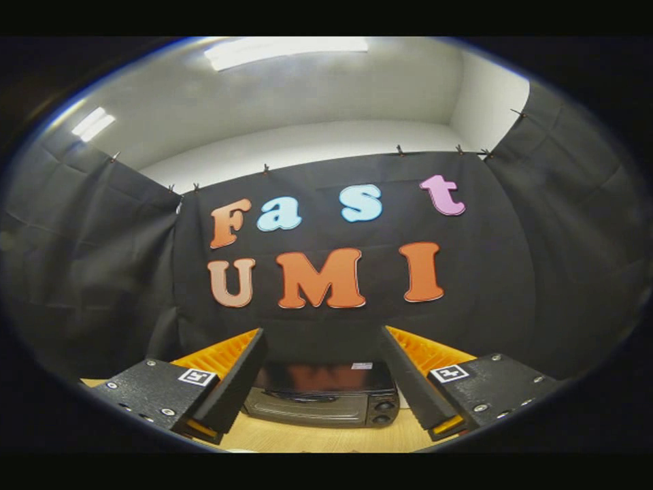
So how far away from us is the spot at (201, 312) in this picture? 955 mm
Estimate how far from the lens the spot at (324, 306) is. 857 mm
How long would a straight line from the spot at (137, 287) to the spot at (201, 312) be? 394 mm
Which sits further from the lens, the spot at (146, 276) or the spot at (420, 121)? the spot at (420, 121)
Report the depth difference of the spot at (256, 136) with respect to the spot at (463, 269). 1389 mm
Report the depth value at the spot at (137, 287). 805 mm
